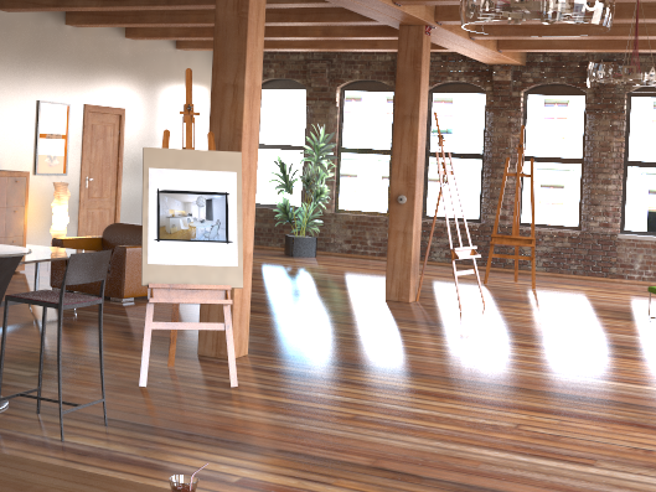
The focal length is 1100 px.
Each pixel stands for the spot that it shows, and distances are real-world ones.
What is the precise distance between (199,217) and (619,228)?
10.3 metres

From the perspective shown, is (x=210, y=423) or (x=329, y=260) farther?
(x=329, y=260)

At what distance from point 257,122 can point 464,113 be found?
9.24 m

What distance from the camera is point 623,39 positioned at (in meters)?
13.1

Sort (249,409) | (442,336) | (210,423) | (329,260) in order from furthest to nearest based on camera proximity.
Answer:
1. (329,260)
2. (442,336)
3. (249,409)
4. (210,423)

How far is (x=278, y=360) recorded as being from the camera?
8.46m

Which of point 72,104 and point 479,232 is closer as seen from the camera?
point 72,104

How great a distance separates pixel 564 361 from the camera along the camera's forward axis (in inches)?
366

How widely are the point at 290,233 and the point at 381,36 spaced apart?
201 inches

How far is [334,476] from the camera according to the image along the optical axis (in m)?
5.51

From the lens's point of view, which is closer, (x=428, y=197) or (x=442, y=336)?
(x=442, y=336)

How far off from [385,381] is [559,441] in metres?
1.68

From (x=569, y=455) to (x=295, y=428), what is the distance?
150 centimetres

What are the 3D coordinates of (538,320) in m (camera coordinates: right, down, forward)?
(2.15, 0.75, 11.66)

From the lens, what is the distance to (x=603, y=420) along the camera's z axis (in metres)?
7.19

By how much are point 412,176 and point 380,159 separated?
543 centimetres

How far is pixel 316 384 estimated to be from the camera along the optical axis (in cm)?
765

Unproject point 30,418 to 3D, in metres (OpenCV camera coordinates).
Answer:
(-1.68, 0.97, 6.16)

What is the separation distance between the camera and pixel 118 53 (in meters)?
15.2

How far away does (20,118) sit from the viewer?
13.2 m

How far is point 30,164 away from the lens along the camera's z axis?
1351cm

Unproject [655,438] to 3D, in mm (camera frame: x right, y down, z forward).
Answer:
(1917, 1122, 6828)

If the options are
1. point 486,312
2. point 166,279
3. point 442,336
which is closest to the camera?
point 166,279
